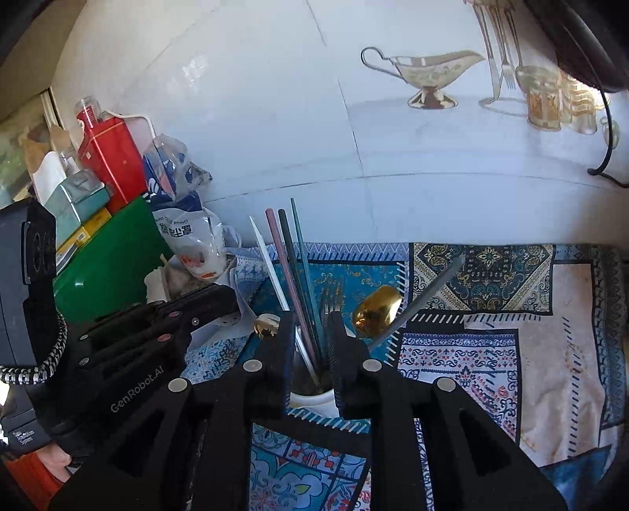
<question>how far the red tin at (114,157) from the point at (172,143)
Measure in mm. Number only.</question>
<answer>192</answer>
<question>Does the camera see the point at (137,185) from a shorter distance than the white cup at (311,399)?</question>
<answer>Nope.</answer>
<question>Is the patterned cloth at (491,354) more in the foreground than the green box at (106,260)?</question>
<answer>Yep.</answer>
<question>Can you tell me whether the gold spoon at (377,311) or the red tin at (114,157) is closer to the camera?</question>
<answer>gold spoon</answer>
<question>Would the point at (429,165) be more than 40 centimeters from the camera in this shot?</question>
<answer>Nope.</answer>
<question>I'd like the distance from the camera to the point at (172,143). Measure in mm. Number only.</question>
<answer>287</answer>
